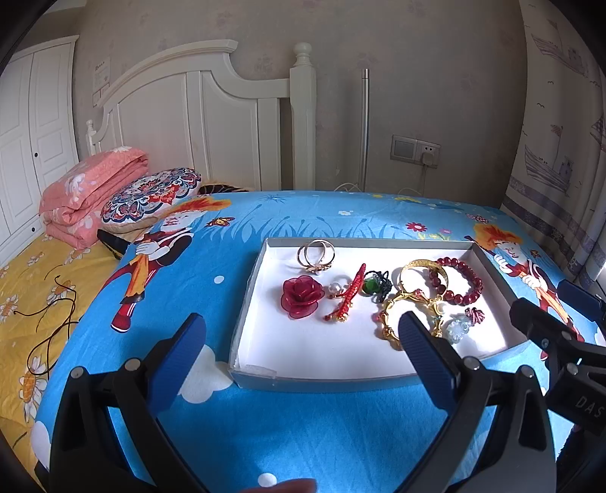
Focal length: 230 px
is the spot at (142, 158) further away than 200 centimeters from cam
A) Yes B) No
B)

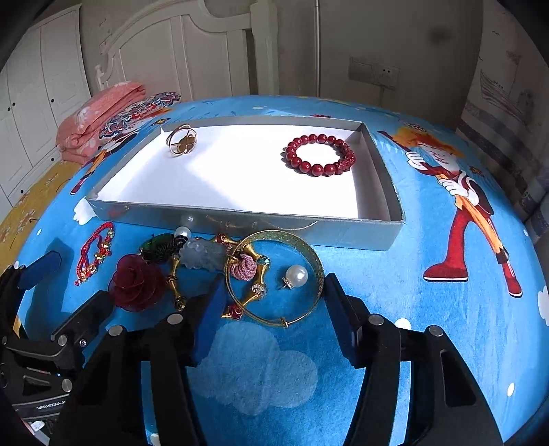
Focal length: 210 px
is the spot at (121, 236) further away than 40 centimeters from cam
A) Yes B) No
B)

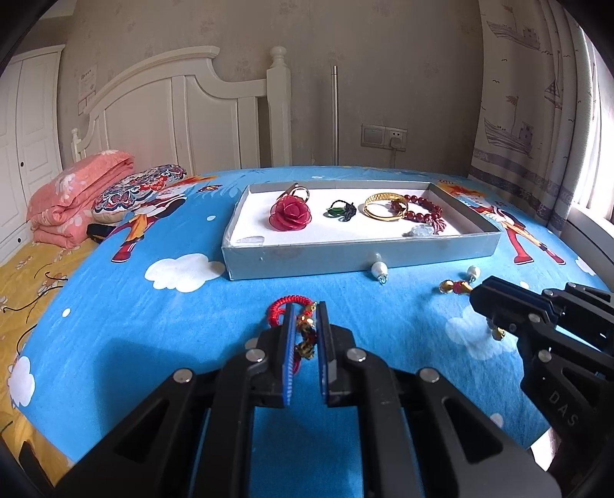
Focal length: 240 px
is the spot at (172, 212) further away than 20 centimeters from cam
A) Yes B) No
A)

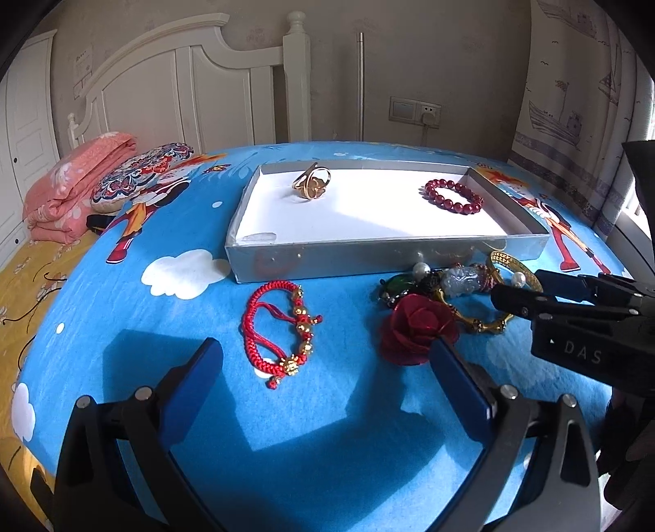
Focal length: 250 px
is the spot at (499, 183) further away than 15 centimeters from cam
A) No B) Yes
B)

